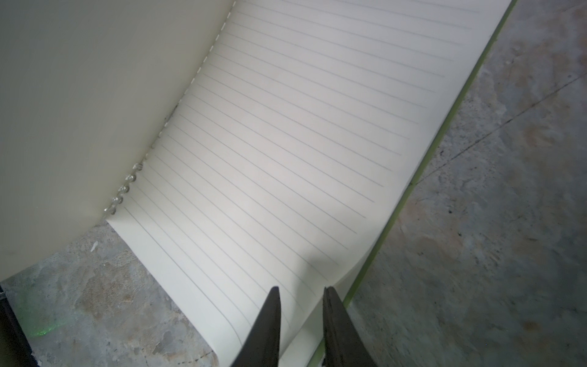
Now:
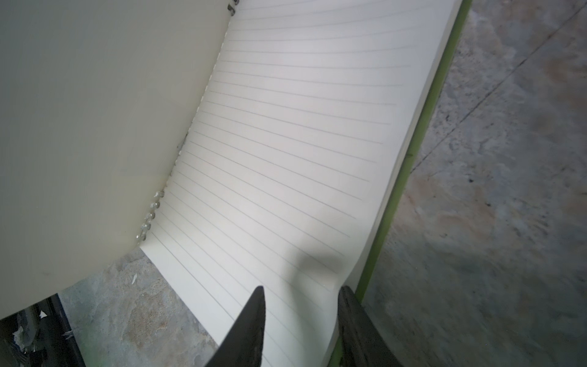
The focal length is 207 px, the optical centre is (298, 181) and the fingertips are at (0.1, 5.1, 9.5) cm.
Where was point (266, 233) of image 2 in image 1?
[261, 231]
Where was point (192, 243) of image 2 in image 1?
[173, 225]
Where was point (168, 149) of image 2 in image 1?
[155, 121]
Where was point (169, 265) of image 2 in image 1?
[142, 241]
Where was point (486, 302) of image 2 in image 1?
[443, 311]
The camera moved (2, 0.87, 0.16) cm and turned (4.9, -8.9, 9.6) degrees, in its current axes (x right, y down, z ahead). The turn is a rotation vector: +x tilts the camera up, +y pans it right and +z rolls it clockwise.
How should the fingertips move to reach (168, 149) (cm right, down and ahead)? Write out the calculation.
Match in image 1: (155, 121)
Lens distortion: small
With the camera's turn undone = (155, 121) rotated by (-4.9, 8.9, -9.6) degrees = (194, 164)
Disparity in x = 194 - 168 = 26 px
Pixels from centre = 194 - 298 = -104 px
Depth = (focal length * move right - pixels from centre * move ahead) / disparity = (207 * 2 - (-104) * 0.16) / 26 = (414 - (-16.64)) / 26 = 430.64 / 26 = 16.6 cm
Right of the camera ~ -10.4 cm
Down from the camera ~ -2.4 cm
From the fingertips = (right, down, depth) - fingertips = (-10.4, -2.4, 16.6) - (0.1, 5.1, 9.5) = (-10.5, -7.5, 7.1) cm
Between the fingers? no
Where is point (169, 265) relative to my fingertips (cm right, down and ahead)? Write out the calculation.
Match in image 1: (142, 241)
Lens distortion: small
With the camera's turn undone = (142, 241) rotated by (-4.9, 8.9, -9.6) degrees = (196, 275)
Disparity in x = 196 - 169 = 27 px
Pixels from centre = 196 - 298 = -102 px
Depth = (focal length * move right - pixels from centre * move ahead) / disparity = (207 * 2 - (-102) * 0.16) / 27 = (414 - (-16.32)) / 27 = 430.32 / 27 = 15.9 cm
Right of the camera ~ -10.0 cm
Down from the camera ~ 6.0 cm
From the fingertips = (right, down, depth) - fingertips = (-10.0, 6.0, 15.9) - (0.1, 5.1, 9.5) = (-10.1, 0.9, 6.4) cm
Between the fingers? no
